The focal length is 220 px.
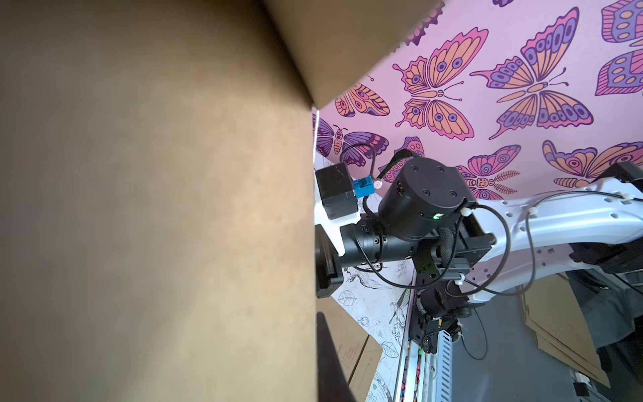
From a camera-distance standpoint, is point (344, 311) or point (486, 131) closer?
point (344, 311)

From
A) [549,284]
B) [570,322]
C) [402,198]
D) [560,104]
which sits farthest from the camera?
[549,284]

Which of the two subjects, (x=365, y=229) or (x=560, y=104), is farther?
(x=560, y=104)

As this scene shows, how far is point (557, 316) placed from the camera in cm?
72.2

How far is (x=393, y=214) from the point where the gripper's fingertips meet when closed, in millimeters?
164

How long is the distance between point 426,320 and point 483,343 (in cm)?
18.7

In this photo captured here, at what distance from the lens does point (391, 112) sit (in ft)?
2.155

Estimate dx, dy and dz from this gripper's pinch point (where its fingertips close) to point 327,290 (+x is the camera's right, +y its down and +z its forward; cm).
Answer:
(1.7, 4.2, 14.3)

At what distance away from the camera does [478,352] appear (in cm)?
57.4

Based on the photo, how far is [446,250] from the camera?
263 mm

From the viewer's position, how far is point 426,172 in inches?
8.77

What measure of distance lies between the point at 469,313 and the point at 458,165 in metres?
0.376

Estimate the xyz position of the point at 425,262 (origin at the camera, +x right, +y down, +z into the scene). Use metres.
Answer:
(0.137, 0.073, 0.270)

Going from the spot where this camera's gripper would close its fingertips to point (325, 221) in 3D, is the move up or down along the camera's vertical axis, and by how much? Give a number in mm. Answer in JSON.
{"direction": "up", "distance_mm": 33}

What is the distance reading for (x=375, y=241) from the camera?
0.247 meters

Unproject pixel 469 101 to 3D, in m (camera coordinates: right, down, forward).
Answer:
(0.395, -0.223, 0.562)

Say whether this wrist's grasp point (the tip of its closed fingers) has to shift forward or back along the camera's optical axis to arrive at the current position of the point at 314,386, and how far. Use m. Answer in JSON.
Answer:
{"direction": "back", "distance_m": 0.036}

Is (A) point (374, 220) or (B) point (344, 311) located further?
(B) point (344, 311)

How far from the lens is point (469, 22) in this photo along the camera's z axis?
48.6cm

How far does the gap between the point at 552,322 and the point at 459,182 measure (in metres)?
0.852

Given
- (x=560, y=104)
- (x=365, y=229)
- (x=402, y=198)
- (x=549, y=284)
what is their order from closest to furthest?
1. (x=402, y=198)
2. (x=365, y=229)
3. (x=560, y=104)
4. (x=549, y=284)

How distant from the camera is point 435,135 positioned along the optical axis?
0.639 metres

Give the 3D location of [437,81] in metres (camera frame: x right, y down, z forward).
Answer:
(0.320, -0.273, 0.569)

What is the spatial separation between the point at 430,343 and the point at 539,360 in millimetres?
377

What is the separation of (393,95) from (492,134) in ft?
0.882

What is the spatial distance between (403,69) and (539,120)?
0.330 m

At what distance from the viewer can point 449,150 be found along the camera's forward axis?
2.116 ft
